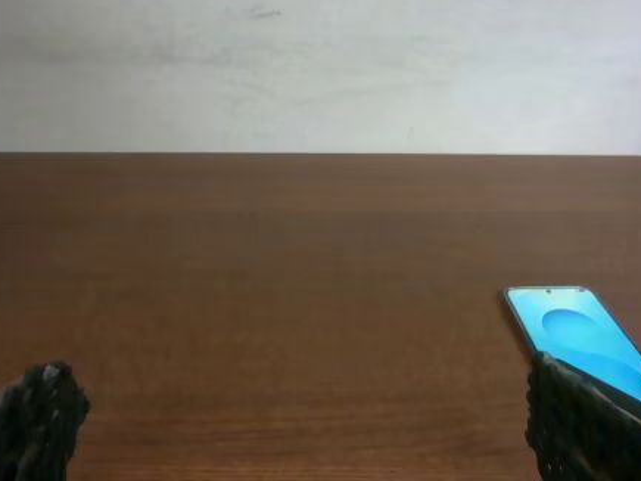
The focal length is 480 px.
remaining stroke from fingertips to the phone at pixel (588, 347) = 18.0 cm
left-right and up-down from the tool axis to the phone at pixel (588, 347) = right by 19.0 cm / down by 15.0 cm
